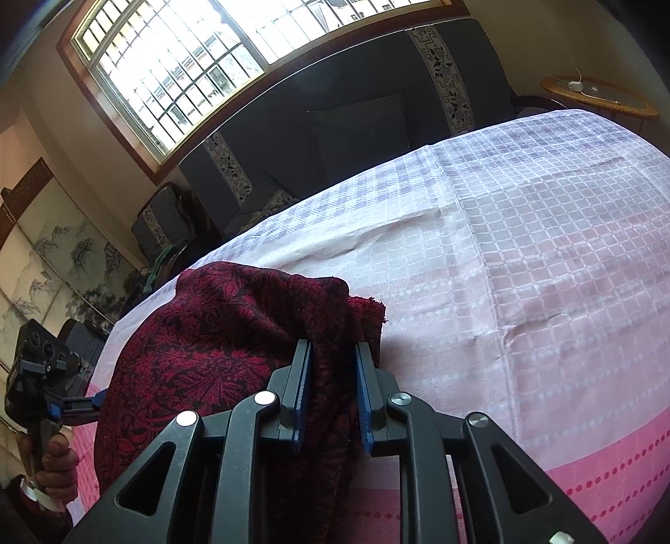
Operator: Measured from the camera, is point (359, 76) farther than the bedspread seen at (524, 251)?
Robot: Yes
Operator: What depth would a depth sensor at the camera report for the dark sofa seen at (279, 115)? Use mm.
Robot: 871 mm
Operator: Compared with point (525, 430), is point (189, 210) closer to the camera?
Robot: No
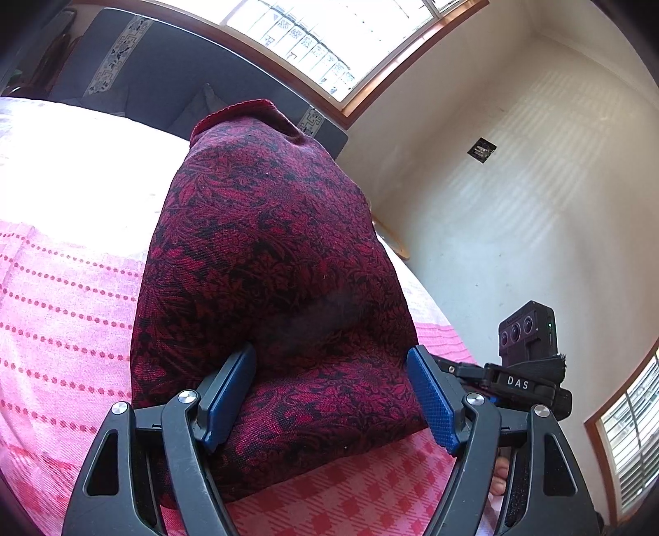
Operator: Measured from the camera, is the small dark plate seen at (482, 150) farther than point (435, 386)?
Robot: Yes
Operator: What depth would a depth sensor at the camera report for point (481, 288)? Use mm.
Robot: 1350 mm
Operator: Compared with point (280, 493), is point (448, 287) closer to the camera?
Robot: No
